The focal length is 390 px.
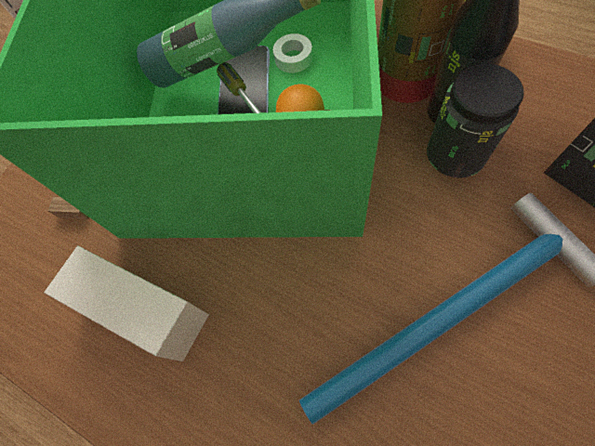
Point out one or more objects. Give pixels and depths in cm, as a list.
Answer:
- block (127, 305): 38.0 cm
- jar (474, 119): 38.1 cm
- screwdriver (234, 84): 47.9 cm

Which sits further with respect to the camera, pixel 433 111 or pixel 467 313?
pixel 433 111

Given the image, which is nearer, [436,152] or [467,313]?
[467,313]

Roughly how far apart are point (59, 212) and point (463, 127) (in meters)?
0.48

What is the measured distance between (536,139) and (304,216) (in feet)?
1.04

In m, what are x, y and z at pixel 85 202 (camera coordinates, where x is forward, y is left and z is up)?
(0.394, 0.212, 0.021)

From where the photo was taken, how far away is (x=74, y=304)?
15.16 inches

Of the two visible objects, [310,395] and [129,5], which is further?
[129,5]

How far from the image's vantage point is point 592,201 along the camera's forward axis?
1.451 ft

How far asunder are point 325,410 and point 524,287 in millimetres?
246

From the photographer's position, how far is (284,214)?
40.7 centimetres

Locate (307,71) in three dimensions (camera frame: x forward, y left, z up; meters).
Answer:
(0.564, -0.014, 0.218)

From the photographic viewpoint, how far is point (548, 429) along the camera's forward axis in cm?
36.7

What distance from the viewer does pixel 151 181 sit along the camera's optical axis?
1.151 ft

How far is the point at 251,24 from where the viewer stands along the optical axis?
0.44m

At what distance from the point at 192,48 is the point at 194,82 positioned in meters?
0.12

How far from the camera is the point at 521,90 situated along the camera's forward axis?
37.7 centimetres

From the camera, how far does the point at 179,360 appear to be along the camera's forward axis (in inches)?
16.25
